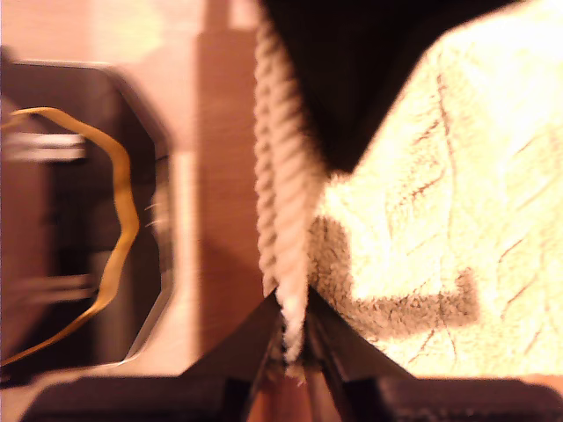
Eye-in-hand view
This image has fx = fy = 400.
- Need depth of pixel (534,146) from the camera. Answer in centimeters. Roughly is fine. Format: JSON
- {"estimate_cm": 15}
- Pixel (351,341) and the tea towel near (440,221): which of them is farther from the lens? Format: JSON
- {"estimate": "tea towel near (440,221)"}
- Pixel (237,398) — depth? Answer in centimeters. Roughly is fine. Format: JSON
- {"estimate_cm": 6}
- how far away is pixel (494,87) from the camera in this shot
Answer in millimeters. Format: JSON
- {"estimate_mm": 149}
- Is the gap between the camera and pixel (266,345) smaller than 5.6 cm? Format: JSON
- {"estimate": false}
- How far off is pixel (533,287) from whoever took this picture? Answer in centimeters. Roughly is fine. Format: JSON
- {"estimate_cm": 15}
